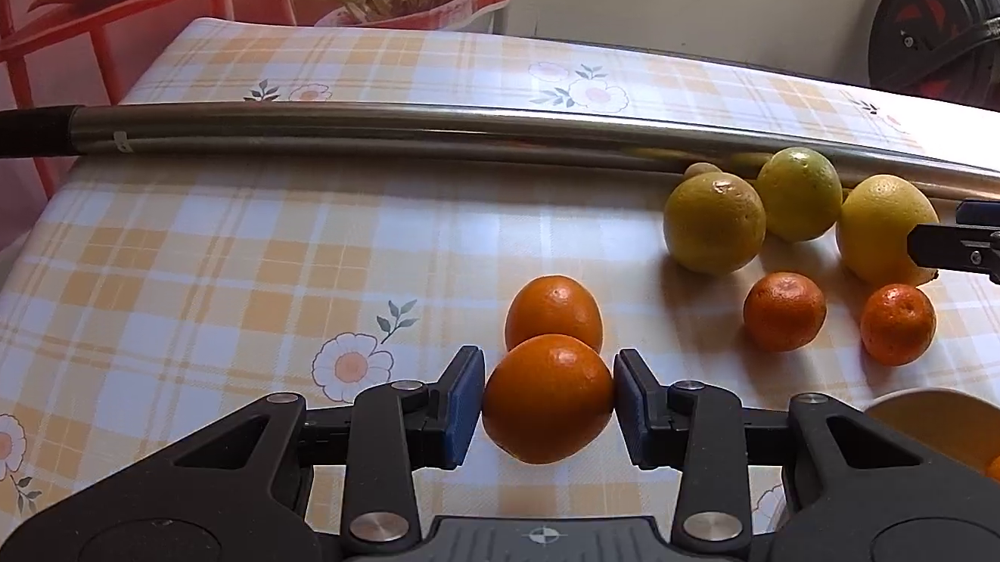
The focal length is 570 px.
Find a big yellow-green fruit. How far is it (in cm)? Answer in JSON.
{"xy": [713, 211], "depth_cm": 23.0}
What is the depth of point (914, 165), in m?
0.310
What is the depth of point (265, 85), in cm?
32.2
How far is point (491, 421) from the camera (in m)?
0.135
